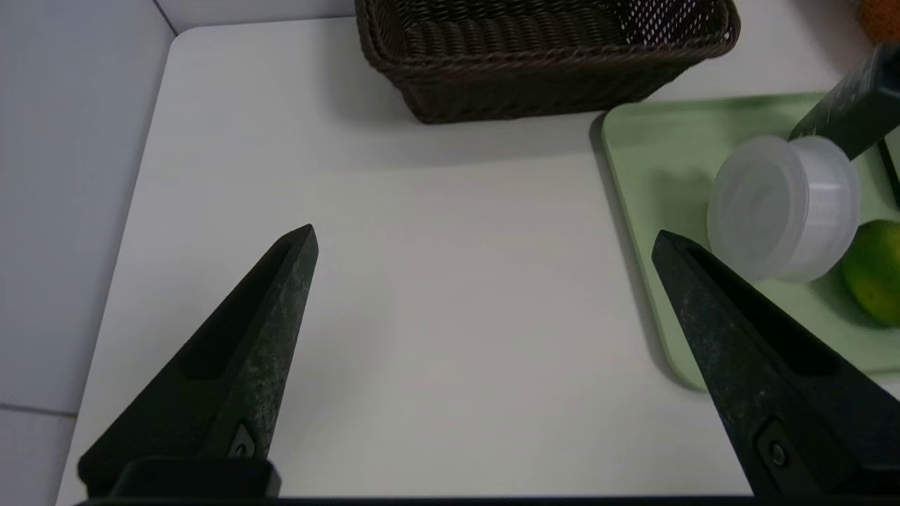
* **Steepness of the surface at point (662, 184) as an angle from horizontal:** 0°
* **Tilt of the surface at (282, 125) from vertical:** 90°
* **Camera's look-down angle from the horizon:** 64°
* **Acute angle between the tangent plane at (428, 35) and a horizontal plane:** 3°
